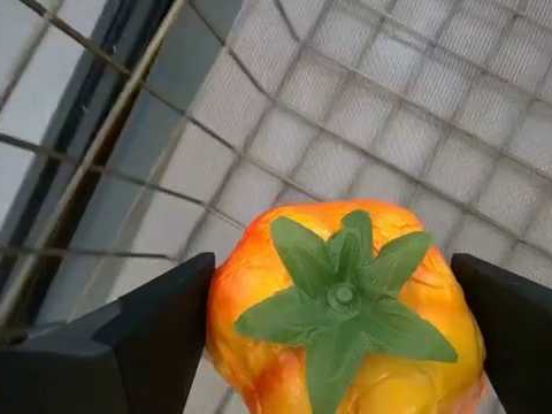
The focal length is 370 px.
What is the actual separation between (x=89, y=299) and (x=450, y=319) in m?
0.151

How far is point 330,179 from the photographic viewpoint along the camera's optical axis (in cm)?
15.7

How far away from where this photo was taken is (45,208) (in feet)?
0.562

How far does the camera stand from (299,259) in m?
0.080

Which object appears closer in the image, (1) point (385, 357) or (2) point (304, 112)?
(1) point (385, 357)

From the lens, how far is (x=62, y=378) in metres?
0.051

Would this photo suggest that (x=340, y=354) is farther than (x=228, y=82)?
No

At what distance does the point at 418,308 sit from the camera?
0.256 feet

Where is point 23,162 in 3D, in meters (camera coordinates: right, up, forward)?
(-0.114, 0.020, 0.174)

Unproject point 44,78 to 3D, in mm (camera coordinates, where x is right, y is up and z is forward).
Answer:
(-105, 59, 176)

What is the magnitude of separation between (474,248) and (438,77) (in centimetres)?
7.4

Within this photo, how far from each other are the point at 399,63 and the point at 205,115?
88 mm

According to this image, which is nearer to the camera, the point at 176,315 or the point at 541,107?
the point at 176,315

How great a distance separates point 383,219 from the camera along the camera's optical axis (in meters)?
0.090

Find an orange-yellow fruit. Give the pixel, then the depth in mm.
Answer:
(345, 309), 75 mm

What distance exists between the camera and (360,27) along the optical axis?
161mm

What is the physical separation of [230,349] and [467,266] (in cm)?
6.4

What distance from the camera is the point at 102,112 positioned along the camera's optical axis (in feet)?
0.560
